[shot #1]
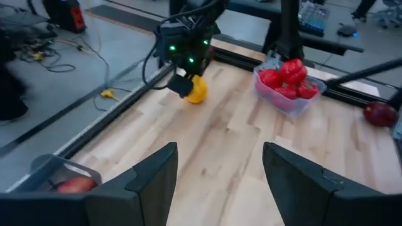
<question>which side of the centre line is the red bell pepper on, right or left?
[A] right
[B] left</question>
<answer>[A] right</answer>
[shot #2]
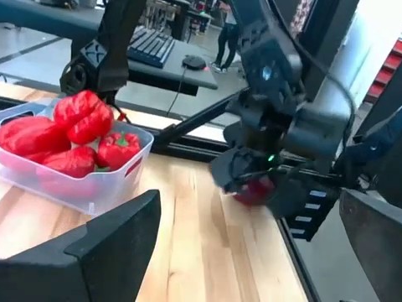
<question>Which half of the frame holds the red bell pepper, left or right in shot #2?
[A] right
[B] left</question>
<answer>[B] left</answer>
